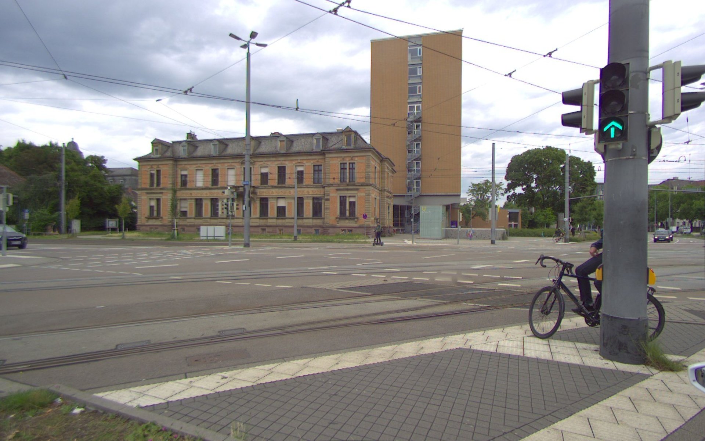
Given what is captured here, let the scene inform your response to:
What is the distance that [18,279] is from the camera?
9143 mm

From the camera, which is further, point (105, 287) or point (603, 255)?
point (105, 287)

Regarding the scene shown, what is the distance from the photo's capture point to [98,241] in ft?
86.6

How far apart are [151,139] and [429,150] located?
4800 centimetres

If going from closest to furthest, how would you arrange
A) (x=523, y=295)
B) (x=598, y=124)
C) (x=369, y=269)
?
(x=598, y=124) < (x=523, y=295) < (x=369, y=269)

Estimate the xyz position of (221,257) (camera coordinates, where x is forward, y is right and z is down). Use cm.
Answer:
(1510, -560, 138)

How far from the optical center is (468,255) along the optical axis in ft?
57.1

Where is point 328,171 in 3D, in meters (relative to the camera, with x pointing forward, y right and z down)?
(46.68, -3.47, -6.41)

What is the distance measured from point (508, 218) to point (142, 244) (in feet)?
218

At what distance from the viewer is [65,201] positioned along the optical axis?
44554 mm

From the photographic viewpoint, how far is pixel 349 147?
45899 millimetres

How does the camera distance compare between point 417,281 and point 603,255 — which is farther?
point 417,281

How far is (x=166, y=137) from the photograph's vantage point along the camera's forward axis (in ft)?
183

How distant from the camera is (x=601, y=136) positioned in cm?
395

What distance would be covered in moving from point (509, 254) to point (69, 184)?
62.4 m

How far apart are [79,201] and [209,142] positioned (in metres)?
22.7

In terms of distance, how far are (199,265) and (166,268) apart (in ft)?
3.40

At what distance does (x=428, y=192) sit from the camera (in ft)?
234

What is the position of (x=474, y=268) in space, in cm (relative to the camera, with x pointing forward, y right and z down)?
(1242, 409, 150)

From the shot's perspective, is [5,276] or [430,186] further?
[430,186]

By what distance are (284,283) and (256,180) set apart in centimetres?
4338

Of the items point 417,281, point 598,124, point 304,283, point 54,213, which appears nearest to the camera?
point 598,124

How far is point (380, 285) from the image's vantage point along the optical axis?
878 cm
